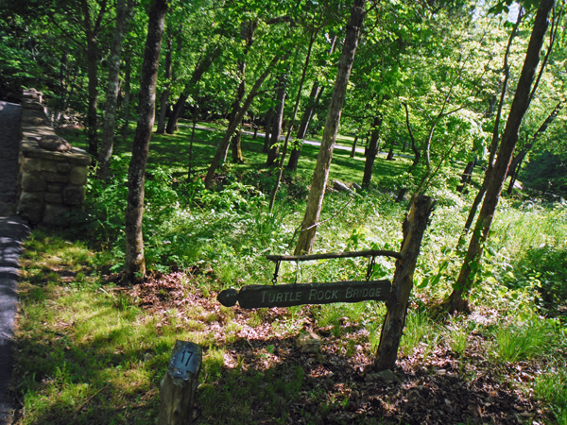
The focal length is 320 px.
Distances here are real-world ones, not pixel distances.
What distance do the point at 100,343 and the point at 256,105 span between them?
536 inches

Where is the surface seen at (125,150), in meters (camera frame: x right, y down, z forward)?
(-6.30, -2.46, 12.91)

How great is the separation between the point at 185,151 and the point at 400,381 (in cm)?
1384

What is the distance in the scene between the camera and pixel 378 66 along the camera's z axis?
6.02 metres

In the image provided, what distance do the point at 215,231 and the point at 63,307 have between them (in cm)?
244

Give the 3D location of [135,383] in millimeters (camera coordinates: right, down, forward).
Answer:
(-1327, 1539, 2910)

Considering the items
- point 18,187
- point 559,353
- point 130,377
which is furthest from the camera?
point 18,187

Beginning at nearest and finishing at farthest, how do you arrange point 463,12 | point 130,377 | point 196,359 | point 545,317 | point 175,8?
point 196,359, point 130,377, point 545,317, point 463,12, point 175,8

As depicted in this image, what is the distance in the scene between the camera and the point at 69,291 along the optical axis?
3785 mm

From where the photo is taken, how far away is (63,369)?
279 centimetres

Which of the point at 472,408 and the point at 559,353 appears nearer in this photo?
the point at 472,408

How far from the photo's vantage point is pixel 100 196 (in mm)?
5719

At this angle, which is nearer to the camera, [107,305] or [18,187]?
[107,305]

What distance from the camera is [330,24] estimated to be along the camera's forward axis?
5262 millimetres

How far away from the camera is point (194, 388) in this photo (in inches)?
89.6

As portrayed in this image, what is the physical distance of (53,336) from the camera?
3.13 m

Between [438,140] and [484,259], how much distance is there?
598 cm

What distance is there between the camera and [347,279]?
15.0 ft

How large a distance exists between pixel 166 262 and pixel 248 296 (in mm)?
2450

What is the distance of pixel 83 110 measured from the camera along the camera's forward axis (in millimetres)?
8047

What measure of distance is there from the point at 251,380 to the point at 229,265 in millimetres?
1872

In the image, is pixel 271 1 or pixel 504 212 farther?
pixel 504 212

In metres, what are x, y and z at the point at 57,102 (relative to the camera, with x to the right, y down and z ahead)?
(-5.55, -2.70, 7.95)
